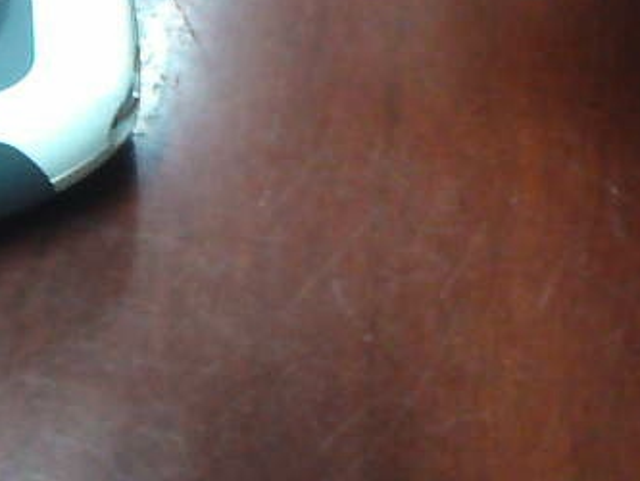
Okay, how far behind the spot at <29, 31> does the spot at <227, 66> sit?
[a] 1.6 cm
[b] 7.2 cm
[c] 4.4 cm
[d] 2.7 cm
b

Distance of the spot at <391, 156> from the lens?
[a] 17.4 cm
[b] 26.3 cm
b

From the camera, how far is the spot at <281, 379>?
[a] 22.8 cm
[b] 11.0 cm
[c] 15.9 cm
a

distance from camera to the spot at <523, 295>?
[a] 17.4 cm
[b] 25.2 cm
[c] 36.3 cm
b

